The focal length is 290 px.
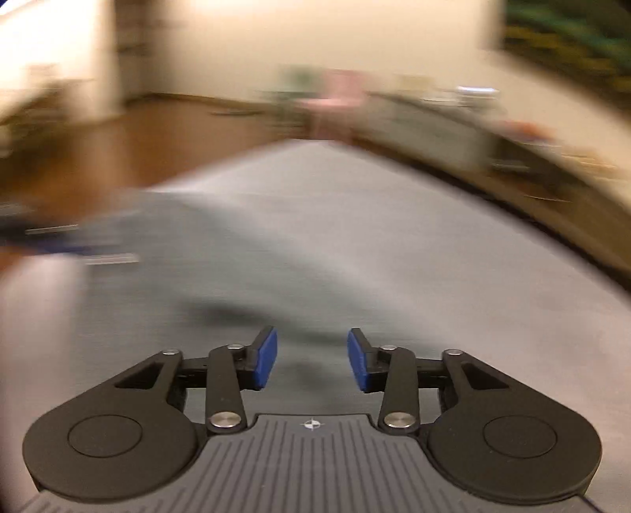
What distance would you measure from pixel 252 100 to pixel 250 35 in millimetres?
691

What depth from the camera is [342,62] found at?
178.5cm

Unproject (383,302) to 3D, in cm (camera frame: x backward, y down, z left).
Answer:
(-22.3, 2.7, -5.1)

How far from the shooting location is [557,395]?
0.157 meters

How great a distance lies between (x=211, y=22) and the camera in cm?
227.3

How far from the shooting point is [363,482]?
1.69 inches

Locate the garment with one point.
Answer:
[205,252]

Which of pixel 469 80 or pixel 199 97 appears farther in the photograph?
pixel 199 97

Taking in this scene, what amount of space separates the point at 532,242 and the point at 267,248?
1.088 feet

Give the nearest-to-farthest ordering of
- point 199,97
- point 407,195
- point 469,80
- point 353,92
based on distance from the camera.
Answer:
point 407,195
point 469,80
point 353,92
point 199,97

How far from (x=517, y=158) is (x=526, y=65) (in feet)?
1.821

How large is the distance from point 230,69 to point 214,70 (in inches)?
12.82

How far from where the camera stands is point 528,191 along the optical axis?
45.26 inches

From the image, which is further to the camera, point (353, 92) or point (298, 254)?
point (353, 92)

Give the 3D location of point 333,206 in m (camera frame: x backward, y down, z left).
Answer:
(-0.329, -0.069, -0.018)

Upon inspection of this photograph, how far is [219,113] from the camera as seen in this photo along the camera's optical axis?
2541mm

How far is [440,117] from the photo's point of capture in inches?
49.69

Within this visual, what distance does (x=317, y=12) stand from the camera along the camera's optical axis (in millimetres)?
1638
